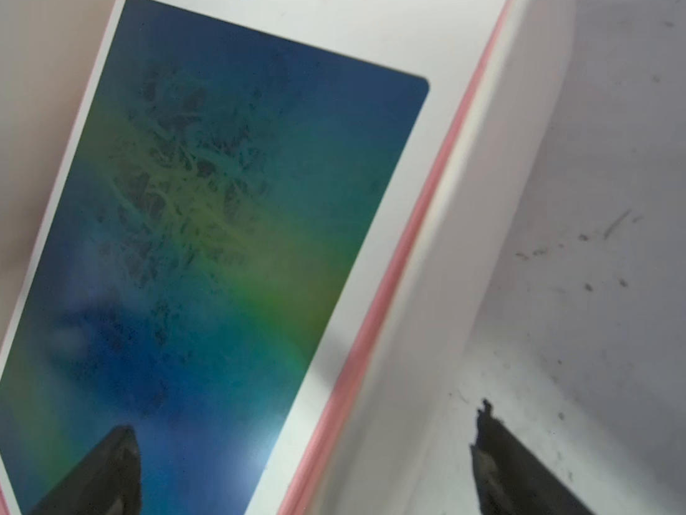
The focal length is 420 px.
> Say the depth of the spot at pixel x=638, y=381. (in m) Roughly is fine. Digits only.
0.12
> whether the spot at pixel x=185, y=386 is farther from the viewer than the spot at pixel x=38, y=391
Yes or no?
no
> Identify whichever of the spot at pixel x=36, y=319 and the spot at pixel x=410, y=153 lies farther from the camera.
spot at pixel x=36, y=319
